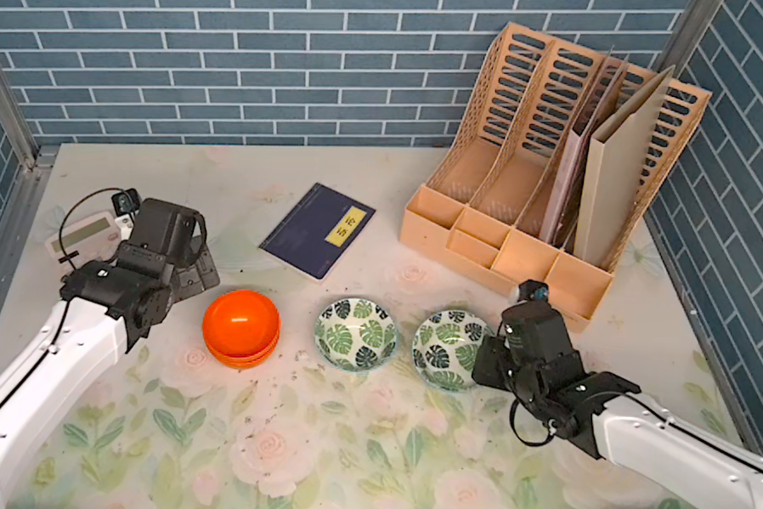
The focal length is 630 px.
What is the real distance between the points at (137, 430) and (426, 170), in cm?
69.2
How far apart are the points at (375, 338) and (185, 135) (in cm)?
57.3
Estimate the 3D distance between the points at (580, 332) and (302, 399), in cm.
44.8
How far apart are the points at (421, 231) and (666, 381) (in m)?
0.423
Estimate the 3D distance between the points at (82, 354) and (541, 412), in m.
0.471
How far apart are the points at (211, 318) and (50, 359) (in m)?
0.421
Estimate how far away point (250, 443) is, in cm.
87.3
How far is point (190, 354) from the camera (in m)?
0.956
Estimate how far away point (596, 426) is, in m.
0.605
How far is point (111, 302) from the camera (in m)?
0.558
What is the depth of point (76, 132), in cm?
124.8
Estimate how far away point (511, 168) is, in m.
1.214
